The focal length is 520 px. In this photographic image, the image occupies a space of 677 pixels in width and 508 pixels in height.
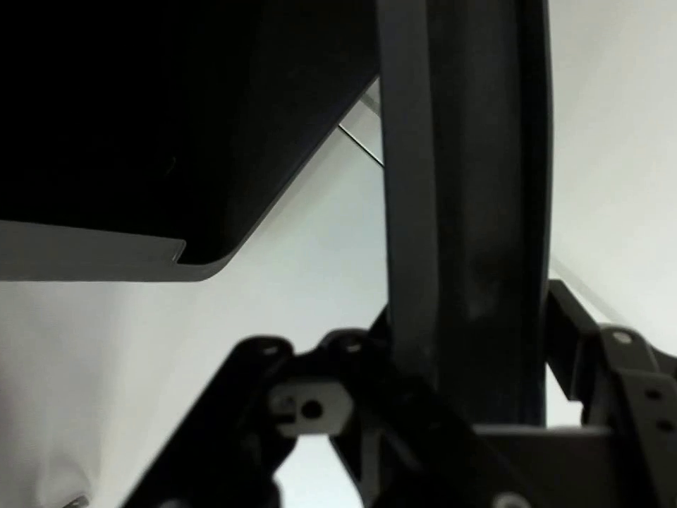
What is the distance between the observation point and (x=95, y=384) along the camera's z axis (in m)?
0.955

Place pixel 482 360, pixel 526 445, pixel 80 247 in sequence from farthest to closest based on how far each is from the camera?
pixel 80 247 > pixel 482 360 > pixel 526 445

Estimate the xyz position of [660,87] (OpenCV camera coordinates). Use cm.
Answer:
(39.6, -20.5, 61.1)

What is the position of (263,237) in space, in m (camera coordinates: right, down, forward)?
(-0.116, -0.026, 0.817)

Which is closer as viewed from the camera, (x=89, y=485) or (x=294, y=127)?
(x=294, y=127)

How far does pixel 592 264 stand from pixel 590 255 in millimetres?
12

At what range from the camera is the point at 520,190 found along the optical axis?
0.164m

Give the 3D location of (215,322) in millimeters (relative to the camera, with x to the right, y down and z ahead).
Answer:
(-199, 111, 859)

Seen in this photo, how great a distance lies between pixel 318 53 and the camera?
69.0cm

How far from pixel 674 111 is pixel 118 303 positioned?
891mm

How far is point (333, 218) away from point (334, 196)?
33mm

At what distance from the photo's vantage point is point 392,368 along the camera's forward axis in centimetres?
11.2

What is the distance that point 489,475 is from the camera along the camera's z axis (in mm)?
73

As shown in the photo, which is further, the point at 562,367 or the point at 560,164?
the point at 560,164

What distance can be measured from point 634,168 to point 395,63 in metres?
0.623

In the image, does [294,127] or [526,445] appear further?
[294,127]

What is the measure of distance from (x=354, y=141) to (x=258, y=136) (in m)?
0.138

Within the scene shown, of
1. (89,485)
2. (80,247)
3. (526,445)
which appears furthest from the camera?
(89,485)

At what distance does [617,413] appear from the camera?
0.300 feet

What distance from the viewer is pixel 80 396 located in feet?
3.178

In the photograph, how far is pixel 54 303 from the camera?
0.976 m

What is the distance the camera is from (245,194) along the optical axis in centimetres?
75.1

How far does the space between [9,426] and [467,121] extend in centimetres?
116.1
